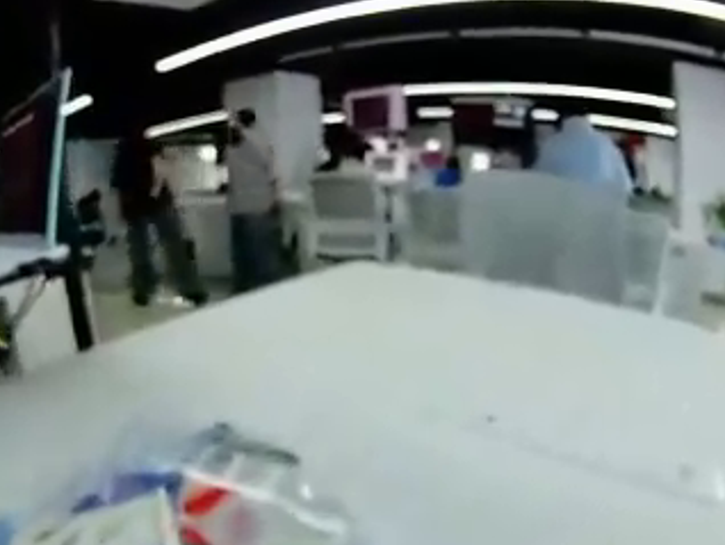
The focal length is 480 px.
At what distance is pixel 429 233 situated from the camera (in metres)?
2.794

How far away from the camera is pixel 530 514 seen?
0.952 feet

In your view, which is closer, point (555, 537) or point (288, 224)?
point (555, 537)

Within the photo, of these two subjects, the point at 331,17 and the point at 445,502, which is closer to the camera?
the point at 445,502

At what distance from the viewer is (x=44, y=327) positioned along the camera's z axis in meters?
1.559

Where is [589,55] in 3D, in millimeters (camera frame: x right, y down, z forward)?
(2856, -2703, 4989)

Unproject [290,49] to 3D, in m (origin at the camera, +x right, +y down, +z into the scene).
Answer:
(-0.695, -2.725, 5.369)

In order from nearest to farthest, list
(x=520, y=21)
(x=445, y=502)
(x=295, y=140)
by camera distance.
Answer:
(x=445, y=502), (x=520, y=21), (x=295, y=140)

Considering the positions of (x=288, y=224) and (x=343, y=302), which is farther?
(x=288, y=224)

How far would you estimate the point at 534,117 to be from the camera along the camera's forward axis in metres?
3.117

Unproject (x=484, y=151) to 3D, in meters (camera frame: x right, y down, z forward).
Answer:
(0.874, -0.859, 3.259)

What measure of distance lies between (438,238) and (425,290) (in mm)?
1914

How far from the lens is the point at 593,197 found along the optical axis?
1106mm

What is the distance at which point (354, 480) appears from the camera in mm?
328

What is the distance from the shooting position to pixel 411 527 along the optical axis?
10.92 inches

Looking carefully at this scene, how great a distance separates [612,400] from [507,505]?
23.7cm

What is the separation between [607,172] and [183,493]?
2.498 metres

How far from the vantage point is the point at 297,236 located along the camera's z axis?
2.986 meters

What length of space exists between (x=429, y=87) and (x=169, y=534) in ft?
19.768

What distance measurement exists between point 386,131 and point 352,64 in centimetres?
287.3

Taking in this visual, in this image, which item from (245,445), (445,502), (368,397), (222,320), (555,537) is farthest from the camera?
(222,320)

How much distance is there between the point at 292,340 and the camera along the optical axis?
613mm

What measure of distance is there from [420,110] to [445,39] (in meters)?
0.940
